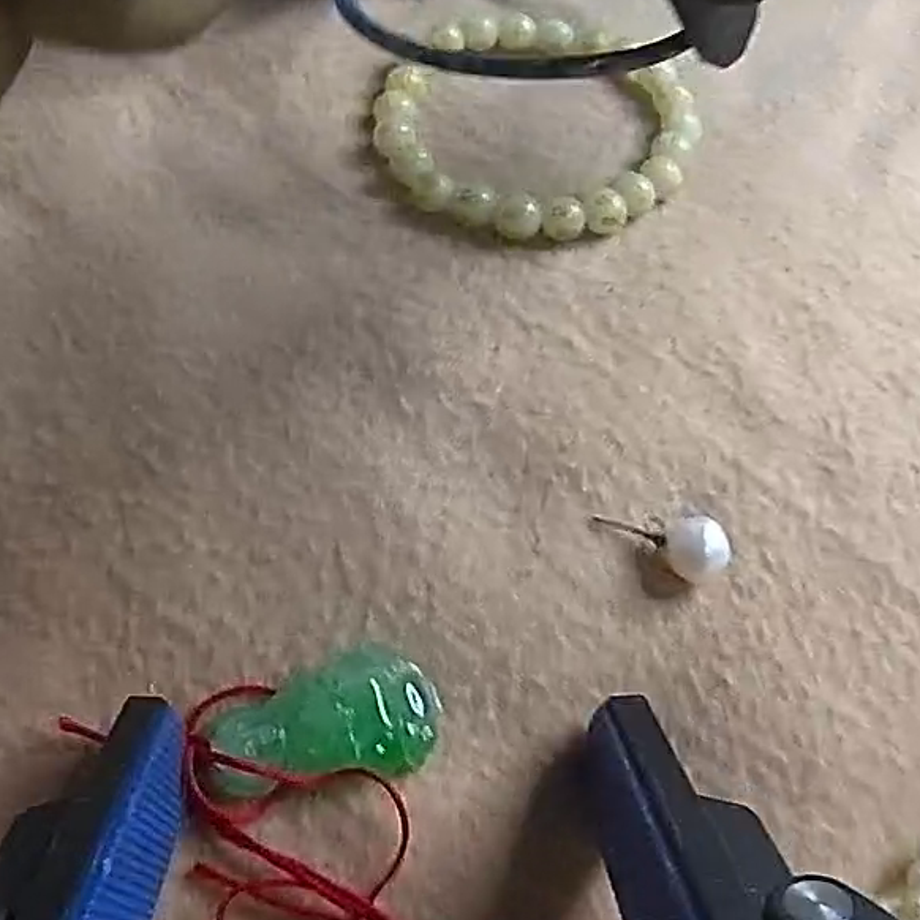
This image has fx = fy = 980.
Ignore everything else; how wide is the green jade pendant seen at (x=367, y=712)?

1.4 centimeters

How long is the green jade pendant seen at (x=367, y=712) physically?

2.5 centimeters

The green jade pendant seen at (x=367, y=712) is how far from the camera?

11.6 centimeters

